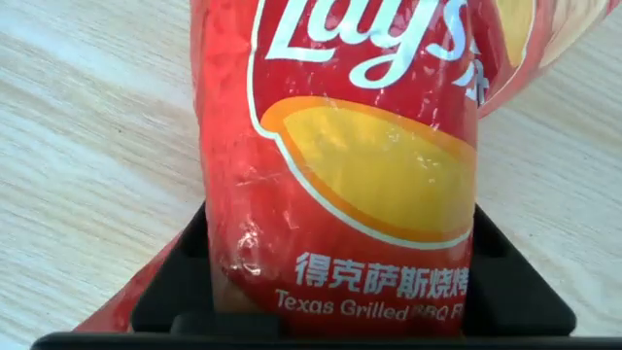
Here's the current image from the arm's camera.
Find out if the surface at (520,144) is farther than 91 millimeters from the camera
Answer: yes
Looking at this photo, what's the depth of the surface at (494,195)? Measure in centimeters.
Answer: 16.5 centimeters, roughly.
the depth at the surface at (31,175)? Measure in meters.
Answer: The surface at (31,175) sits about 0.138 meters away.
